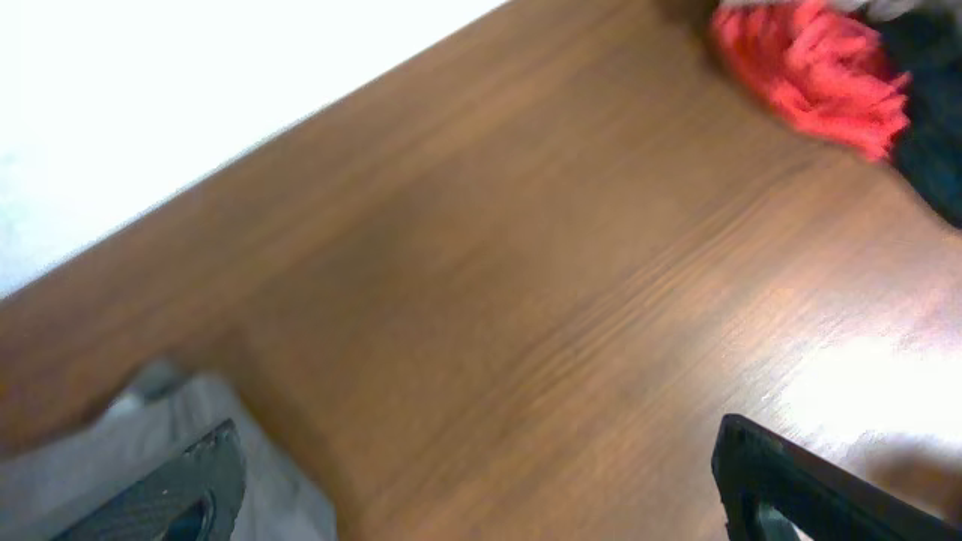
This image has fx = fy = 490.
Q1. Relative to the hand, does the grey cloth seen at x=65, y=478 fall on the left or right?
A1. Left

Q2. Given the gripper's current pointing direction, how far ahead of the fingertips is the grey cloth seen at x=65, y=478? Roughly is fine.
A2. ~7 in

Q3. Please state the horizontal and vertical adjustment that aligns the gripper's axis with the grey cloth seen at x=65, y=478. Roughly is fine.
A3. Left 12 in, then down 9 in

